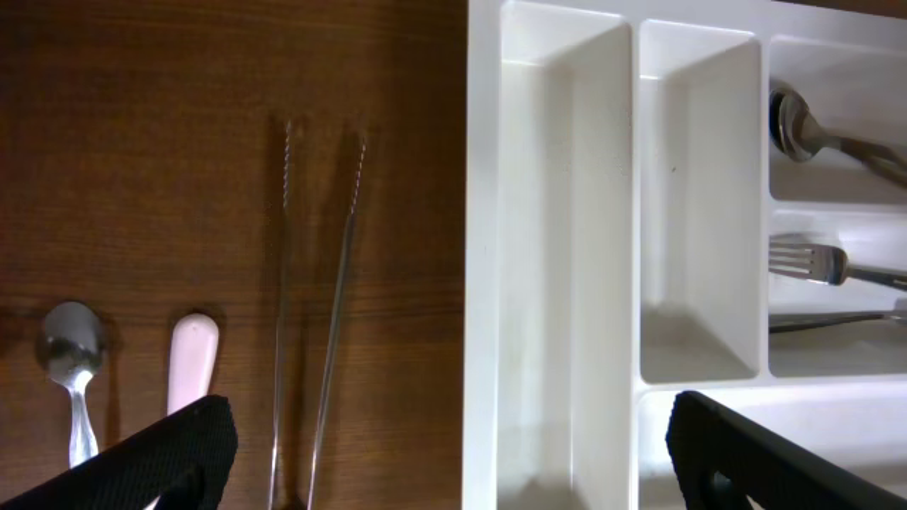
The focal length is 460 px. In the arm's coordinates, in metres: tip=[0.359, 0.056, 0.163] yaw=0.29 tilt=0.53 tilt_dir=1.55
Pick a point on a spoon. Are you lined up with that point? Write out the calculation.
Spoon: at (71, 349)
Spot straight below the gripper: (398, 327)
Offset right in the picture ~ -0.163 m
Offset up in the picture ~ -0.009 m
Picture right, in the arm's axes = (cos(yaw), sin(yaw)) = (cos(0.29), sin(0.29)) = (0.958, 0.286)
Picture up, in the arm's axes = (-sin(yaw), cos(yaw)) = (-0.286, 0.958)
Move = offset right * picture right + offset up * picture up = -0.163 * (0.958, 0.286) + (-0.009) * (-0.286, 0.958) = (-0.154, -0.055) m
Target = tip + move = (0.359, 0.056) + (-0.154, -0.055) = (0.205, 0.001) m
Length of the move = sqrt((-0.154)**2 + (-0.055)**2) = 0.164 m
Lined up (within 0.02 m)? 0.164 >= 0.02, so no
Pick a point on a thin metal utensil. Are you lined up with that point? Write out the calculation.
Thin metal utensil: at (350, 217)
Spot straight below the gripper: (398, 327)
Offset right in the picture ~ -0.028 m
Offset up in the picture ~ 0.063 m
Picture right, in the arm's axes = (cos(yaw), sin(yaw)) = (cos(0.29), sin(0.29)) = (0.958, 0.286)
Picture up, in the arm's axes = (-sin(yaw), cos(yaw)) = (-0.286, 0.958)
Move = offset right * picture right + offset up * picture up = -0.028 * (0.958, 0.286) + 0.063 * (-0.286, 0.958) = (-0.045, 0.052) m
Target = tip + move = (0.359, 0.056) + (-0.045, 0.052) = (0.314, 0.108) m
Length of the move = sqrt((-0.045)**2 + 0.052**2) = 0.069 m
Lined up (within 0.02 m)? 0.069 >= 0.02, so no
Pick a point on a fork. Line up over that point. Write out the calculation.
Fork: at (804, 261)
Spot straight below the gripper: (398, 327)
Offset right in the picture ~ 0.268 m
Offset up in the picture ~ 0.043 m
Picture right, in the arm's axes = (cos(yaw), sin(yaw)) = (cos(0.29), sin(0.29)) = (0.958, 0.286)
Picture up, in the arm's axes = (-sin(yaw), cos(yaw)) = (-0.286, 0.958)
Move = offset right * picture right + offset up * picture up = 0.268 * (0.958, 0.286) + 0.043 * (-0.286, 0.958) = (0.244, 0.118) m
Target = tip + move = (0.359, 0.056) + (0.244, 0.118) = (0.603, 0.174) m
Length of the move = sqrt(0.244**2 + 0.118**2) = 0.271 m
Already lined up (within 0.02 m)? 0.271 >= 0.02, so no
